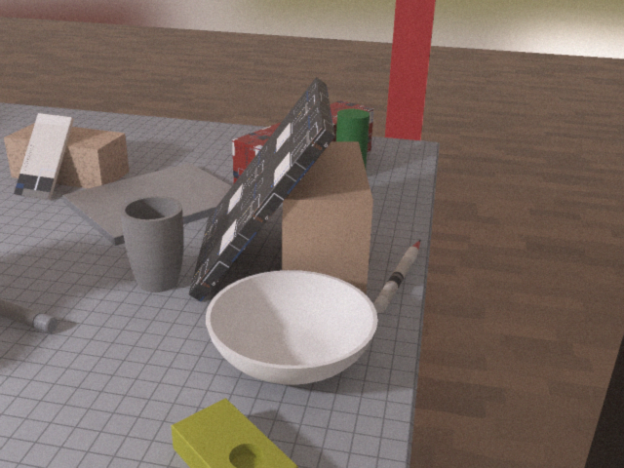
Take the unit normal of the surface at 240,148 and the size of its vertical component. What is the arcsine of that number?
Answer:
1°
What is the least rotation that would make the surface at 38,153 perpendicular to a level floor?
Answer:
41°
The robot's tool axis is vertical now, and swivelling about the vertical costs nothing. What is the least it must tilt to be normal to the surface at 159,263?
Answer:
84°
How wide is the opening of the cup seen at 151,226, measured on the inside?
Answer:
0.040 m
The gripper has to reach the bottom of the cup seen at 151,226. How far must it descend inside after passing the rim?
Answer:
0.063 m
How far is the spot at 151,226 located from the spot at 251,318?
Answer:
0.103 m
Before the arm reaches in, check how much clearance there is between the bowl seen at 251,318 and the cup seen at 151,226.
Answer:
0.065 m
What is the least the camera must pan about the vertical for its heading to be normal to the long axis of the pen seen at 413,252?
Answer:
67°
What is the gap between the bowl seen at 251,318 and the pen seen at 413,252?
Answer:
0.033 m
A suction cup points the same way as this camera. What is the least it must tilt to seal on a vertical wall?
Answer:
27°
